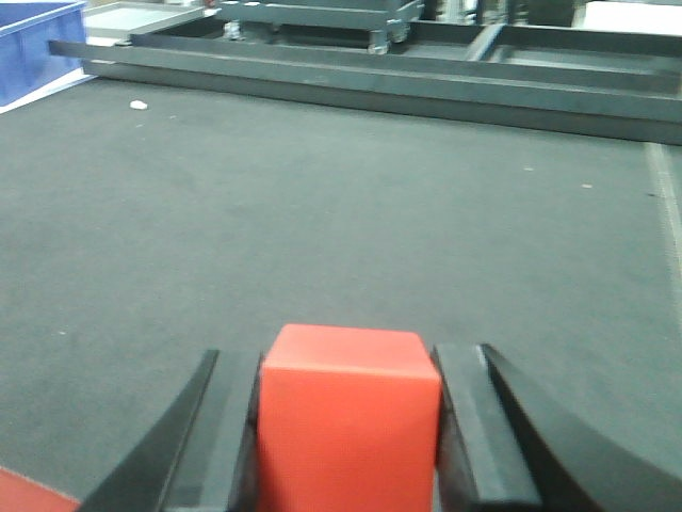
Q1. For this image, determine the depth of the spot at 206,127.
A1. 1.034 metres.

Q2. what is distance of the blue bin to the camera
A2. 1.375 metres.

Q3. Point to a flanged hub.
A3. Not in frame.

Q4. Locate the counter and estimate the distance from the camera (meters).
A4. 341,213, 0.747 metres

